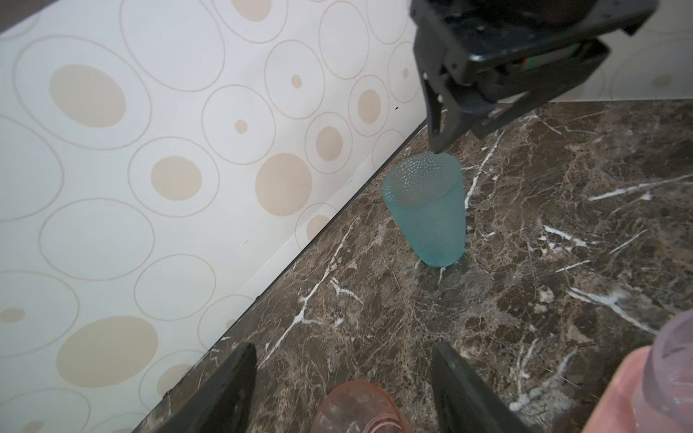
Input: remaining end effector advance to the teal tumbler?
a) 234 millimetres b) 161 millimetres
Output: b
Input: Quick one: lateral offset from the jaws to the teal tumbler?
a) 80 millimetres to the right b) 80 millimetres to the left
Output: a
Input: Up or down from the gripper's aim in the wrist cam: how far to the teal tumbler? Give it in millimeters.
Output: 1 millimetre up
